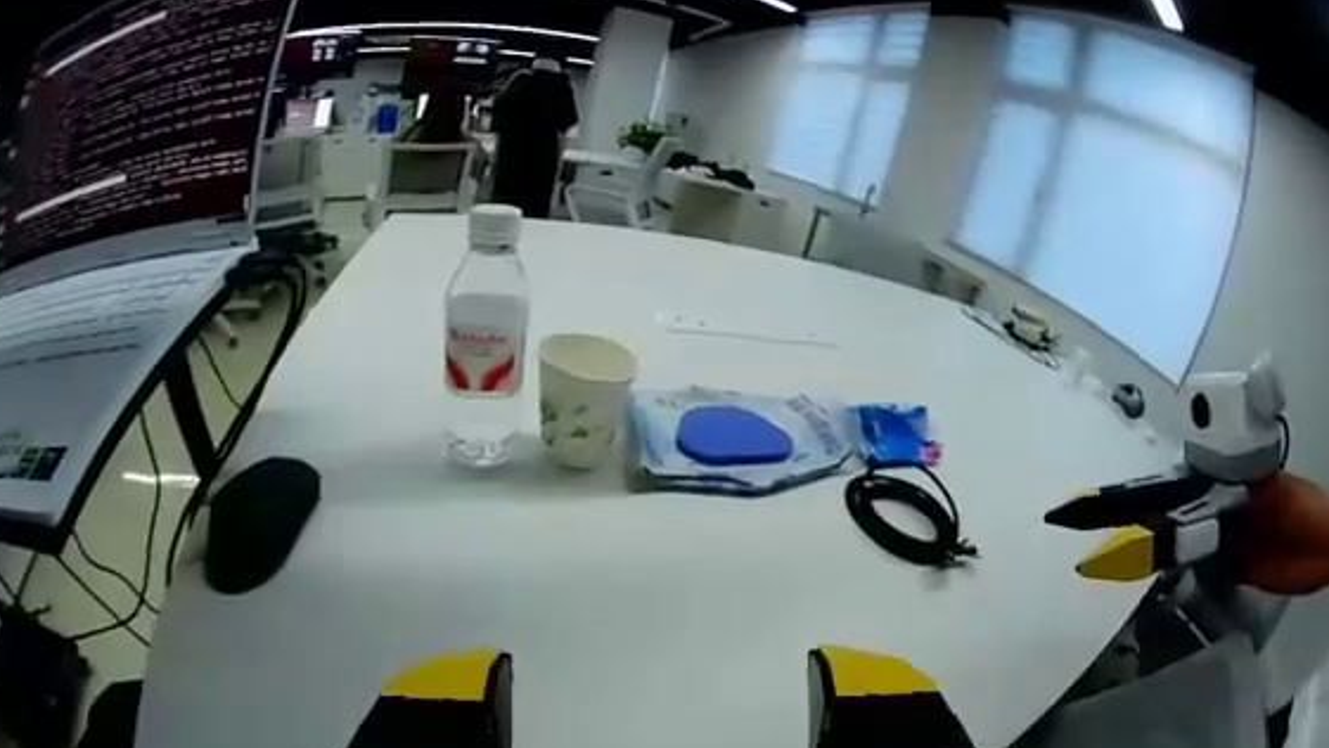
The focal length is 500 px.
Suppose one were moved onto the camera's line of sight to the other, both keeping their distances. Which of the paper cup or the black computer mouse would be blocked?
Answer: the paper cup
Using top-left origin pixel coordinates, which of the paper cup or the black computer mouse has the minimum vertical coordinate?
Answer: the paper cup
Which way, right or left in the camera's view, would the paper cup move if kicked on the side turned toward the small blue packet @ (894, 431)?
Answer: left
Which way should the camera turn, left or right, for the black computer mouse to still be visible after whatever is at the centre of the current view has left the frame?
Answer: left
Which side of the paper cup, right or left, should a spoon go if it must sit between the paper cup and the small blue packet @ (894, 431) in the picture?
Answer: right
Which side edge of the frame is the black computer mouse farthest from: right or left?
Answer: right
